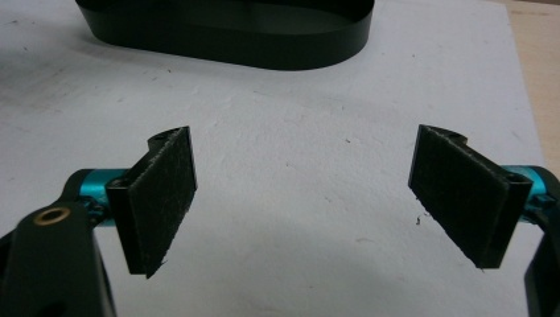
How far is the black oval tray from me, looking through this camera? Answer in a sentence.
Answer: I'd estimate 21.3cm.
